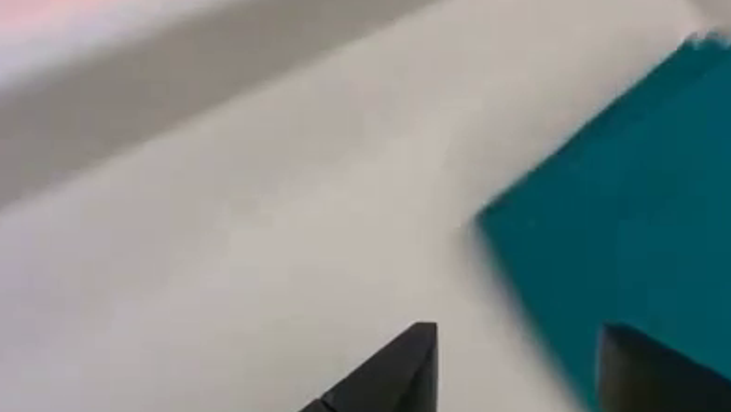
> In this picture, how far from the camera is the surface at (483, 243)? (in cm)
15.7 centimeters
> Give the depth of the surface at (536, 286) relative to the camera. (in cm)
15.5 centimeters
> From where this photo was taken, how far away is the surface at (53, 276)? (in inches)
5.0 inches
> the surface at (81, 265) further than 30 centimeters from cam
no
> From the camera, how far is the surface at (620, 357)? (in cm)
8.3 centimeters
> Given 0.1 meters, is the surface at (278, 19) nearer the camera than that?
no
